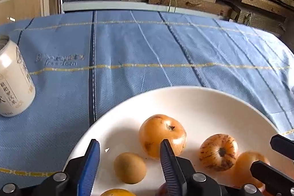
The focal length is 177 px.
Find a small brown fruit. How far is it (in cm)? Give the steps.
Location: (129, 167)
Endpoints: (113, 164), (146, 172)
Span in the image = sqrt((146 - 113)^2 + (172 - 164)^2) = 34 px
True span ≈ 2.9 cm
Depth = focal length * true span / span in the image = 177 * 2.9 / 34 = 15.1 cm
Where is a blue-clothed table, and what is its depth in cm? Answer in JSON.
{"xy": [158, 46], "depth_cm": 30.8}
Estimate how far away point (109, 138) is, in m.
0.16
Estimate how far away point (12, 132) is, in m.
0.18
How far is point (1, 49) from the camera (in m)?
0.14
